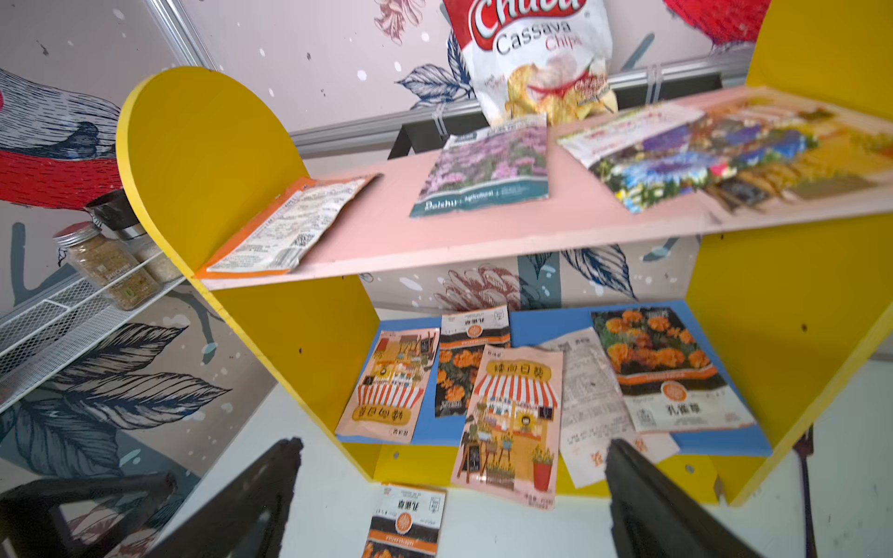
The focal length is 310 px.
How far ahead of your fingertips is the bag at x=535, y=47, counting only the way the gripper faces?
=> Approx. 348 mm.
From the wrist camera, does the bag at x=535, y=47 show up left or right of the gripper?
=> Right.
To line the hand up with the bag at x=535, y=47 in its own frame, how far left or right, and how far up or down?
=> Right 92 mm / up 143 mm.
